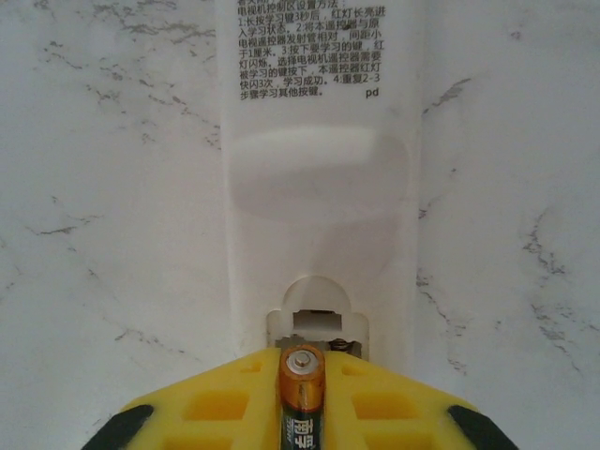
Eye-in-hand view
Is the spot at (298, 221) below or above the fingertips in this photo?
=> Above
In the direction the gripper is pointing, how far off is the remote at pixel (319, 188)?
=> 0.5 in
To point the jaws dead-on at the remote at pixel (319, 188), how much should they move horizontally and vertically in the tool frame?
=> Right by 0.1 in and up by 1.7 in
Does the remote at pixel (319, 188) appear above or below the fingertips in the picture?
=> Above
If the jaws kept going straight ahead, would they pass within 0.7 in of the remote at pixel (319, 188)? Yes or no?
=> No
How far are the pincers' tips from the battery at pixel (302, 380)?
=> 0.5 in
